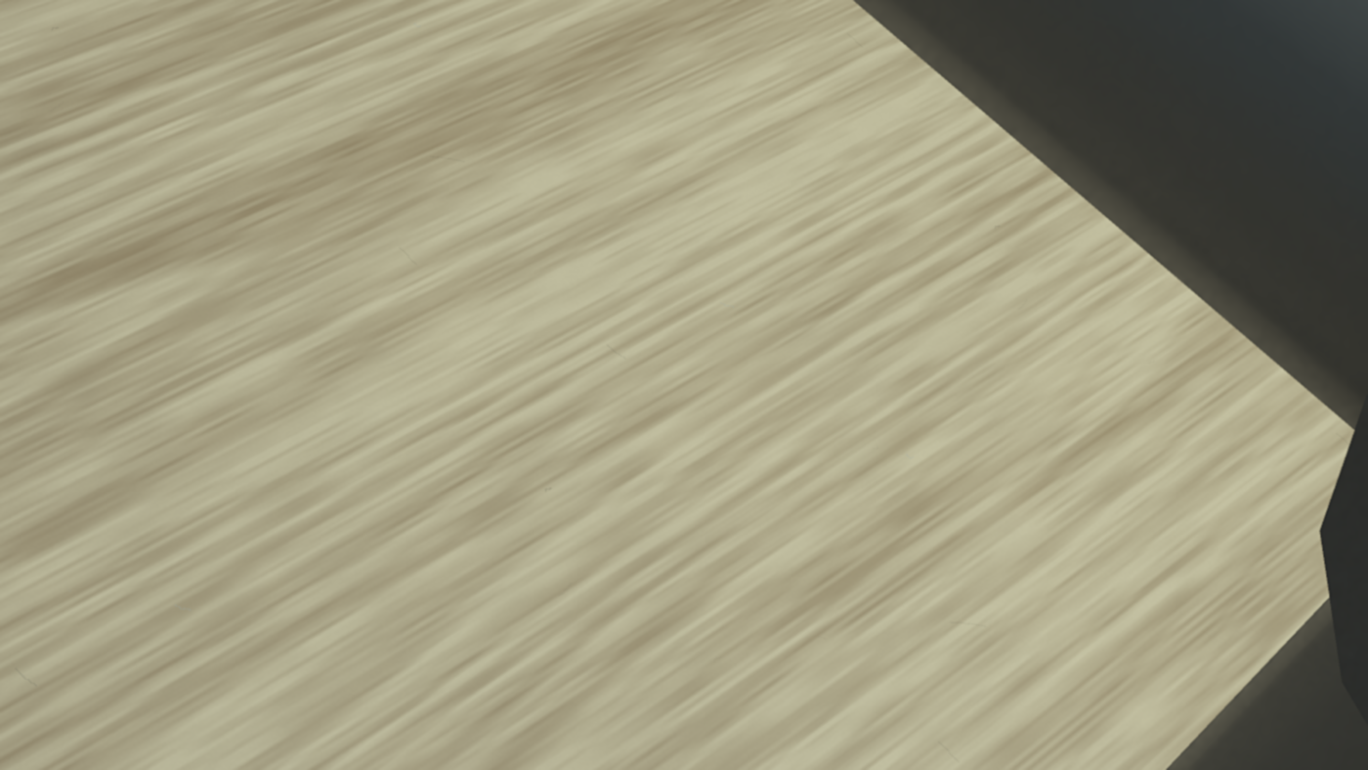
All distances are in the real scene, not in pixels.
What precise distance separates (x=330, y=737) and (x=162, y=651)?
4.3cm

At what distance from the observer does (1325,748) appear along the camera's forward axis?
1.046ft

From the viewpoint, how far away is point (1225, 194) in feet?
1.037

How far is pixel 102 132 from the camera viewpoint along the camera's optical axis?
758 millimetres

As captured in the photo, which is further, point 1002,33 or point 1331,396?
point 1002,33

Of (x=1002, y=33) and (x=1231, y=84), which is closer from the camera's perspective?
(x=1231, y=84)

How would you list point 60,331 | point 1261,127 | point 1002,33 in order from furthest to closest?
point 60,331 → point 1002,33 → point 1261,127

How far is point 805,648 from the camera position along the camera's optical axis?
0.705 metres

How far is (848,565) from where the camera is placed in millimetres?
730

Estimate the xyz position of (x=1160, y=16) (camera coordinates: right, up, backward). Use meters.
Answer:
(0.054, 0.041, -0.322)

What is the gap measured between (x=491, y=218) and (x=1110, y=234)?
19.8 cm

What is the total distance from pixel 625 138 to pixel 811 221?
5.8 cm

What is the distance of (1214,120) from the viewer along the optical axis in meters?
0.316

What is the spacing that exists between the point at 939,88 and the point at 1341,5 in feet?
1.906

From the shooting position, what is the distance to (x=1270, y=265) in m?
0.314

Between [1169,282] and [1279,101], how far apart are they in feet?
1.804

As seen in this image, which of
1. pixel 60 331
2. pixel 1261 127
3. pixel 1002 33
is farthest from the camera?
pixel 60 331

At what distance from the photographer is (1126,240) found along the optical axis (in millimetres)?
861

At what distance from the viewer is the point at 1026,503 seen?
766 mm

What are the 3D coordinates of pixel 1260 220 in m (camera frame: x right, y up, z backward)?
(0.063, 0.018, -0.312)

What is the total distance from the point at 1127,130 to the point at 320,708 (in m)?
0.361

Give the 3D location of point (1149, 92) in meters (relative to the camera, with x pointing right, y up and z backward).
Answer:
(0.053, 0.033, -0.323)
